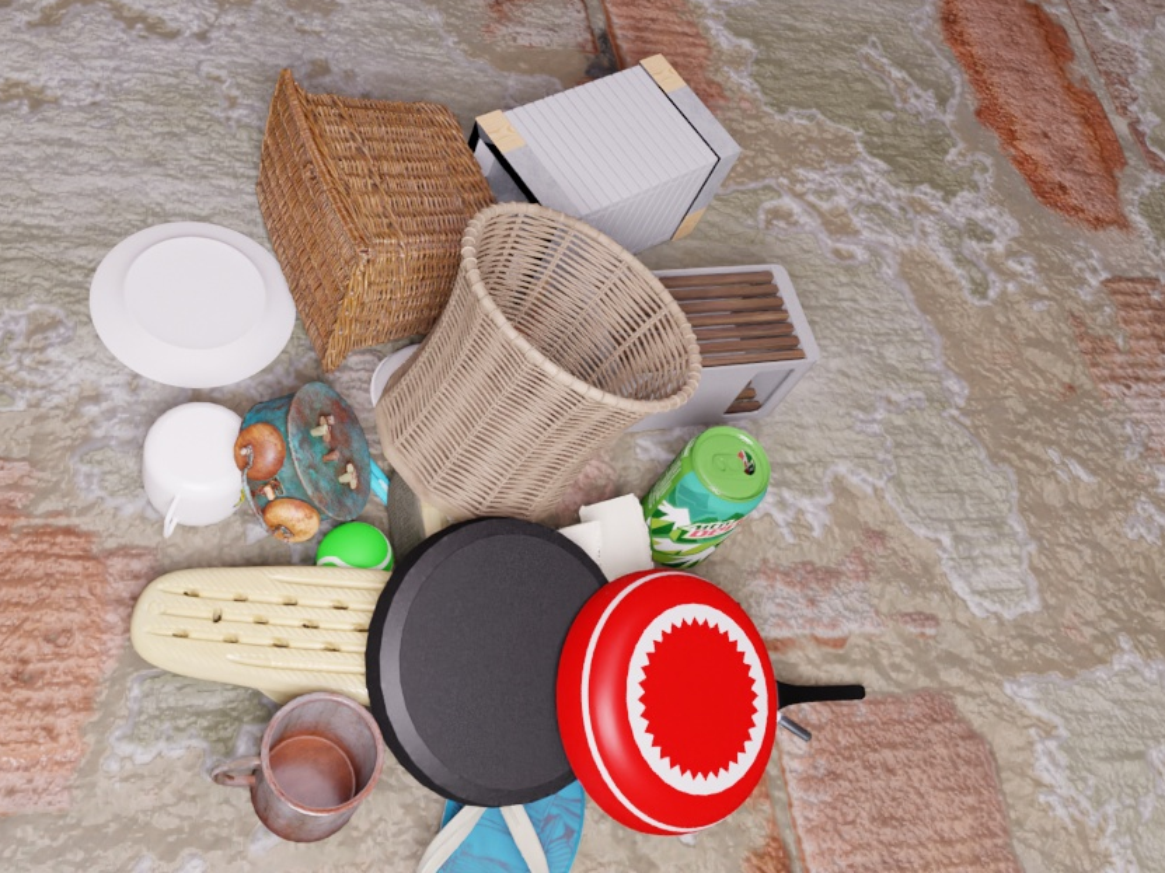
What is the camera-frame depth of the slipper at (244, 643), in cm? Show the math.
Edges: (130, 633), (367, 633)
Actual size parallel to the image plane ≈ 19.2 cm
Size in pixels = 367 - 130 = 237 px
Focal length ≈ 1290 px
Depth = focal length · actual size / size in pixels = 1290 · 19.2 / 237 = 104.5 cm
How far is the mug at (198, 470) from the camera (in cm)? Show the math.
Edges: (191, 402), (191, 526)
Actual size parallel to the image plane ≈ 10.6 cm
Size in pixels = 526 - 402 = 124 px
Depth = focal length · actual size / size in pixels = 1290 · 10.6 / 124 = 110.3 cm
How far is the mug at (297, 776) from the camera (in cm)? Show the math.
Edges: (259, 819), (372, 715)
Actual size parallel to the image plane ≈ 11.6 cm
Size in pixels = √((372 - 259)² + (819 - 715)²) = 154 px
Depth = focal length · actual size / size in pixels = 1290 · 11.6 / 154 = 97.2 cm
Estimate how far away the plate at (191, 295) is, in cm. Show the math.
Edges: (89, 306), (295, 308)
Actual size parallel to the image plane ≈ 19.4 cm
Size in pixels = √((295 - 89)² + (308 - 306)²) = 206 px
Depth = focal length · actual size / size in pixels = 1290 · 19.4 / 206 = 121.5 cm
